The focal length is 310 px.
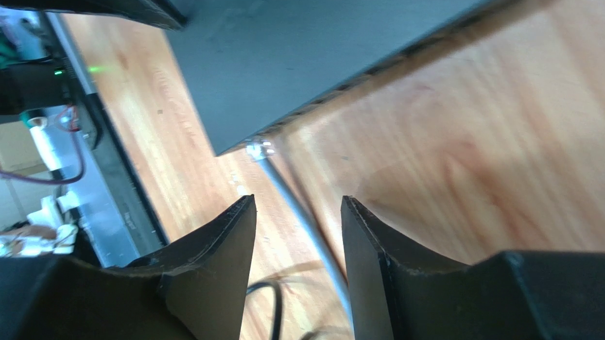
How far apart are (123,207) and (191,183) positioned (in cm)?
25.3

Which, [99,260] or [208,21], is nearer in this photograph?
[208,21]

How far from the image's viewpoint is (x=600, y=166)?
0.296 feet

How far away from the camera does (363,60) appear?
0.108m

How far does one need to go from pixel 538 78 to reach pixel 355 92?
0.065m

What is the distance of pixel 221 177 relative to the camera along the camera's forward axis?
24.6 centimetres

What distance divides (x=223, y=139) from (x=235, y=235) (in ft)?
0.284

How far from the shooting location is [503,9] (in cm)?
9.4

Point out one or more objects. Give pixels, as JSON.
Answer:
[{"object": "clear plug", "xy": [260, 148]}]

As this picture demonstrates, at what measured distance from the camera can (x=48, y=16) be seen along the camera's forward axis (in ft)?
1.415

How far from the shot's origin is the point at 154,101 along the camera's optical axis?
28.7 centimetres

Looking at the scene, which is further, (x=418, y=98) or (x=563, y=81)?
(x=418, y=98)

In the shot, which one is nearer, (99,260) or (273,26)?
(273,26)

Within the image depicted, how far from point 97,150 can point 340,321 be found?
0.454 m

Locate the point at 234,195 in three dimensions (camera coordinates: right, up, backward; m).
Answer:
(-0.051, -0.019, -0.238)

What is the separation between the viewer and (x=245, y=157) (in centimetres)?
21.3

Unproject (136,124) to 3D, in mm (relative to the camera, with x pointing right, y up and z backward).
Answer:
(-181, 50, -337)

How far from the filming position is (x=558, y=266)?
0.111 ft
